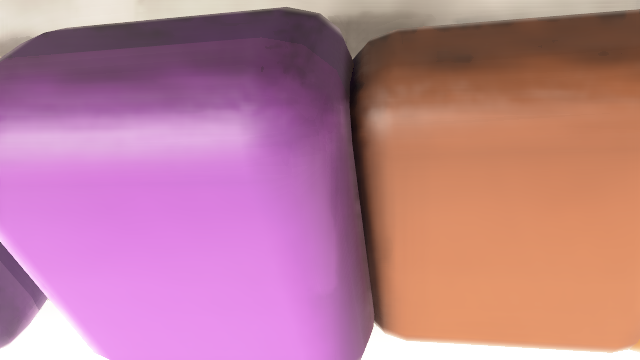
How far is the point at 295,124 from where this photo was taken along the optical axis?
7.02 inches

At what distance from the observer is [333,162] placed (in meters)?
0.195

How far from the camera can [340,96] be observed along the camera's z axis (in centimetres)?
20.4

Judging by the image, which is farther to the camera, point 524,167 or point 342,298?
point 342,298

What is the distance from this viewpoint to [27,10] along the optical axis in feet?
1.309

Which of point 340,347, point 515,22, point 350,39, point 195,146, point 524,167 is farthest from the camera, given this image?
point 350,39

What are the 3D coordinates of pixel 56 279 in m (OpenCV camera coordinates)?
(-0.140, 0.053, 0.252)

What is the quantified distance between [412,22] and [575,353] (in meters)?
0.275

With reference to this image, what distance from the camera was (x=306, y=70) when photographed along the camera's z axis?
19.1 cm

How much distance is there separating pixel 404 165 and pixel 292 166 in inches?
2.19

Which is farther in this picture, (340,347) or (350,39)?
(350,39)

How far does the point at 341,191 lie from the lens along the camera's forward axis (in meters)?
0.209

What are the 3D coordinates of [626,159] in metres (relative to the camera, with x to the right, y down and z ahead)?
(0.124, -0.008, 0.191)

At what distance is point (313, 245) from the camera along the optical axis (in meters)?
0.211

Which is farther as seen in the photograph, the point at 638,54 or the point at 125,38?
the point at 125,38

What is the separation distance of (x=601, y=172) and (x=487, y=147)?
0.158 ft

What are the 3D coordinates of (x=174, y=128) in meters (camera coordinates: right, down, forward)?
(-0.056, -0.020, 0.182)

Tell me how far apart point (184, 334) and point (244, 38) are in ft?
0.551

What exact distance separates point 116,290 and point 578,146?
23.1 centimetres

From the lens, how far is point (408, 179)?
0.215 meters

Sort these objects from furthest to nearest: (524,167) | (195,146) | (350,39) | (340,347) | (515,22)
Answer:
(350,39) > (340,347) > (515,22) > (524,167) > (195,146)

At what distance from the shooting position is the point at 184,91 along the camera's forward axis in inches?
7.23

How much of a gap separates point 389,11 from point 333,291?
220mm
